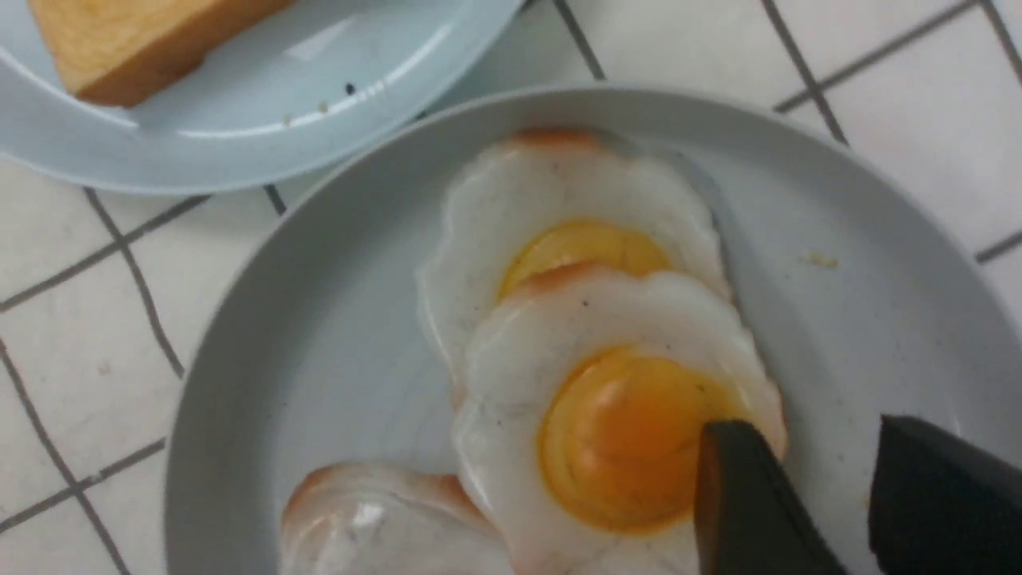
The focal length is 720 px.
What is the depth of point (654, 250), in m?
0.16
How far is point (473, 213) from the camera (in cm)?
16.0
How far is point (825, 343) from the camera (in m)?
0.17
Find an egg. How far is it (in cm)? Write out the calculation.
Position in the image: (612, 360)
Endpoints: (454, 419), (783, 419)
Size in the image = 783 - 454 = 329 px
True size: about 7.0 cm
Depth = focal length * true size / size in the image = 720 * 7.0 / 329 = 15.3 cm
